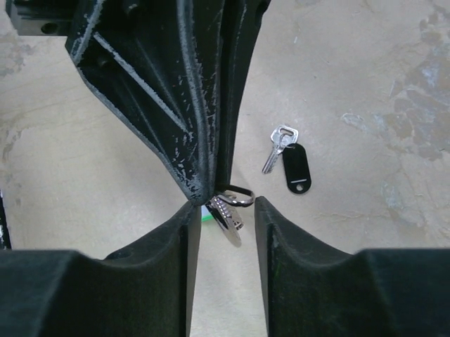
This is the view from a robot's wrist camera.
Prompt: i wonder if the black key tag at <296, 166> is wider than 1.4 inches
Response: No.

Prompt: What's the camera's distance to the silver key at <283, 136>? A rough figure will do.
Response: 11 inches.

